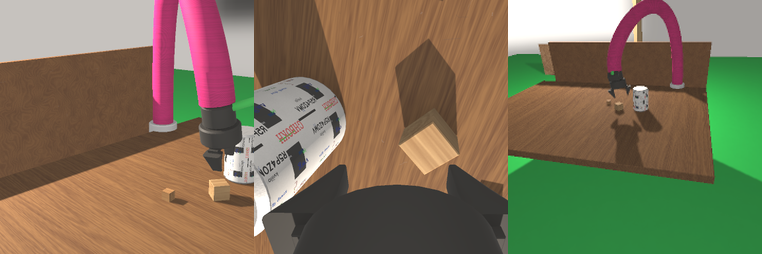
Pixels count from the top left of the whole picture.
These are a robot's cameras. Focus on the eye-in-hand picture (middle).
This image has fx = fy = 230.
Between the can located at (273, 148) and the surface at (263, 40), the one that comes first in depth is the can located at (273, 148).
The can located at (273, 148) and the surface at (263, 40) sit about 121 millimetres from each other.
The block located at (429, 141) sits 165 millimetres from the camera.
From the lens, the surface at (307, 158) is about 149 millimetres away.
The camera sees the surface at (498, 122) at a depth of 179 millimetres.
